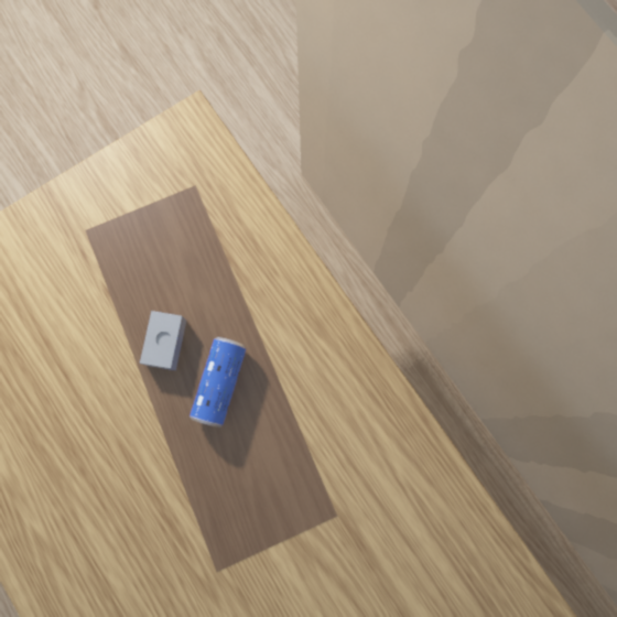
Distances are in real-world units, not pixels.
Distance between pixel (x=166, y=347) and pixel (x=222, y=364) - 0.10 m
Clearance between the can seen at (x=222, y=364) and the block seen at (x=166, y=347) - 0.05 m
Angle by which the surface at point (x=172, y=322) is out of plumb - 90°
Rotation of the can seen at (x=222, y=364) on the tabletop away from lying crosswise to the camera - 74°
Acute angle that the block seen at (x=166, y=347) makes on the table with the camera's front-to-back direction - 10°
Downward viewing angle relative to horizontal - 79°
